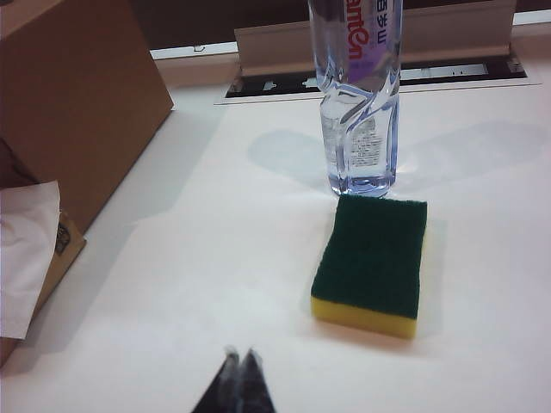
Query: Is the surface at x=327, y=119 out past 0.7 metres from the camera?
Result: no
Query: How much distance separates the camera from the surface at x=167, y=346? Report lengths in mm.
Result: 285 millimetres, roughly.
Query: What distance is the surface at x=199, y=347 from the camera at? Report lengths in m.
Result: The surface at x=199, y=347 sits about 0.280 metres away.
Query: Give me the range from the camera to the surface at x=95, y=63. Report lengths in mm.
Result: Roughly 395 millimetres.
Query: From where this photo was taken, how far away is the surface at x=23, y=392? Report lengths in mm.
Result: 278 millimetres or so.
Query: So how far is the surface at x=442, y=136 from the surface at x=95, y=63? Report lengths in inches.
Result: 14.1 inches
